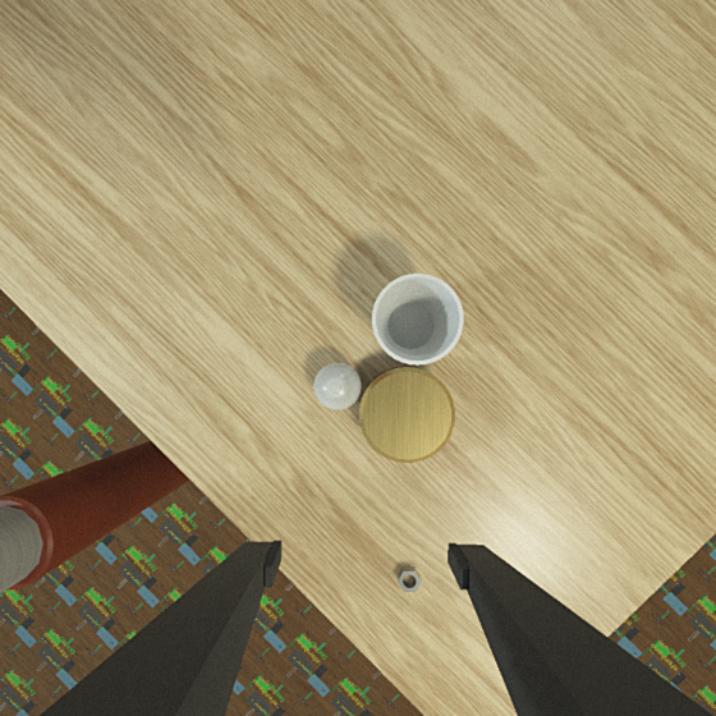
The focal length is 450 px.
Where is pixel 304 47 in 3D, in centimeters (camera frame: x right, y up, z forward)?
(-5.1, 29.8, 43.3)

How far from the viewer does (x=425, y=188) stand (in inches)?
16.85

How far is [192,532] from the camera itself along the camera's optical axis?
1.372 meters

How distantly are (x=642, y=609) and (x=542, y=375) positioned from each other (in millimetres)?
1311

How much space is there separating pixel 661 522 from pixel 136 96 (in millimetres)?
645

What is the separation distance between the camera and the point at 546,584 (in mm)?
424

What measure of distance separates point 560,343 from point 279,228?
0.288 meters

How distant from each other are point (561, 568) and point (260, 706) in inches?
53.64

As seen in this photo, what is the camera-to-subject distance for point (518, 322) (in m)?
0.424

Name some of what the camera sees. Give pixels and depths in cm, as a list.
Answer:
- cup [417,319]: 42.5 cm
- can [407,414]: 39.5 cm
- nut [413,583]: 42.5 cm
- ball [338,386]: 39.0 cm

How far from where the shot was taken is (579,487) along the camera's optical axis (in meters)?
0.422

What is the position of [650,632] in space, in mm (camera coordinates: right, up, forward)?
(848, -796, 1308)

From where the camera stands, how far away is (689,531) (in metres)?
0.417

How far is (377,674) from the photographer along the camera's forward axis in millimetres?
1346

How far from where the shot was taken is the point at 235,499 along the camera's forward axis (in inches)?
17.23
